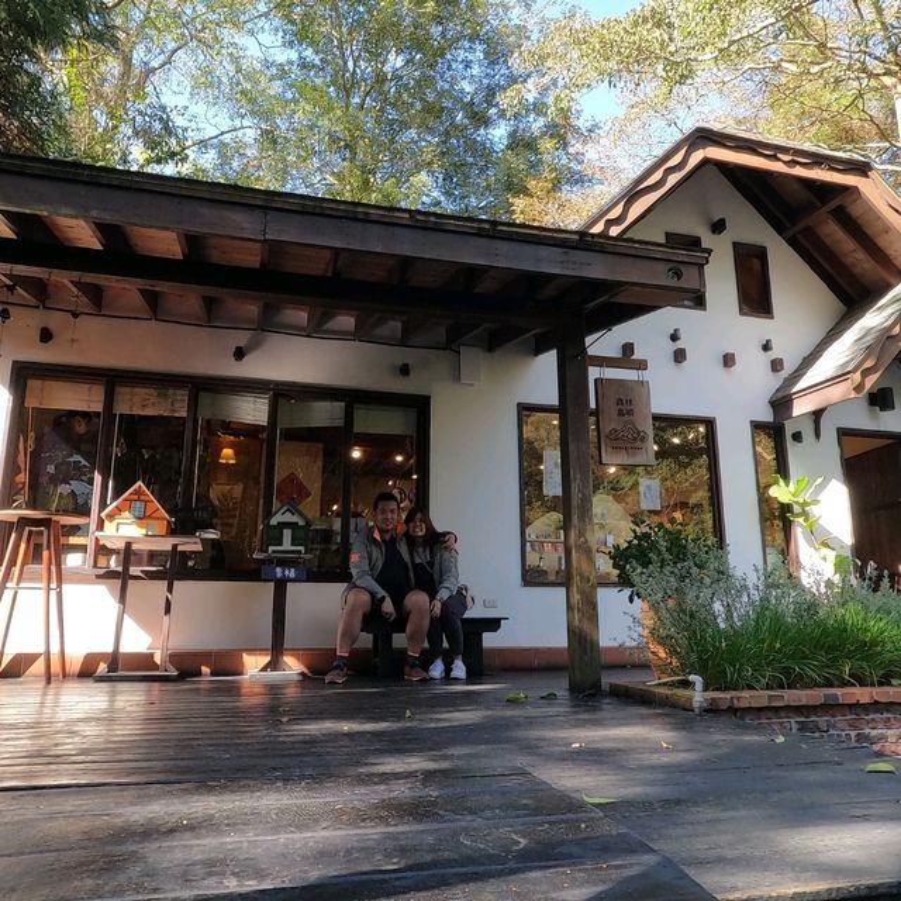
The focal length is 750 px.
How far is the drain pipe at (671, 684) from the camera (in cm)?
355.5
